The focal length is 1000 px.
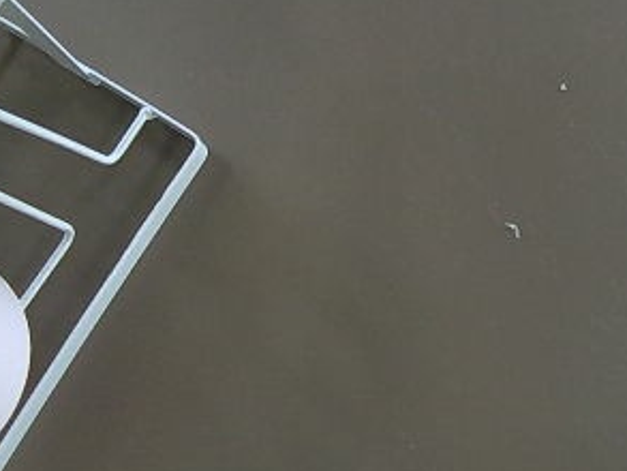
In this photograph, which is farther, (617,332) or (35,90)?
(35,90)

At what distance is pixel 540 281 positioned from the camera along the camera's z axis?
39.2cm

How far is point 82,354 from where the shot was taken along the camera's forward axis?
0.408m

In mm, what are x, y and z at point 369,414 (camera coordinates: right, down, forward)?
(22, 70, 391)

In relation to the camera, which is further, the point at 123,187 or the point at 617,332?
the point at 123,187

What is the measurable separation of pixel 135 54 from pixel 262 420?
0.528ft

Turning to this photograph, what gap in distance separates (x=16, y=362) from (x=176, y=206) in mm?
113

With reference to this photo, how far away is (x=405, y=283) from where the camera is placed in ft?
1.306

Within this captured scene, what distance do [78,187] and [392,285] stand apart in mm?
134

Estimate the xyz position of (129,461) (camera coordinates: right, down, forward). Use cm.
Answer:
(-7.1, 8.8, 39.8)

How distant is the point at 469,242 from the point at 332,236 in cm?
5.6

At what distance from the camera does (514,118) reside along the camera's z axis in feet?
1.328

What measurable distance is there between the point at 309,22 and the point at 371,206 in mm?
83

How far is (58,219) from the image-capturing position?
41.7 centimetres

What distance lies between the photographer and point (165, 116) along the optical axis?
0.410m

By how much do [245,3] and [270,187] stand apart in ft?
0.264

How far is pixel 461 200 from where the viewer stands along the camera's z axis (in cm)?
40.1

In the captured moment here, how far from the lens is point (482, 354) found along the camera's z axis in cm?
39.0

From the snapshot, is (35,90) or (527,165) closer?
(527,165)

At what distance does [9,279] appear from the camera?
414mm

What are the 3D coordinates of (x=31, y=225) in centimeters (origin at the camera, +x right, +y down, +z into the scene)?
(-11.3, -0.4, 41.6)
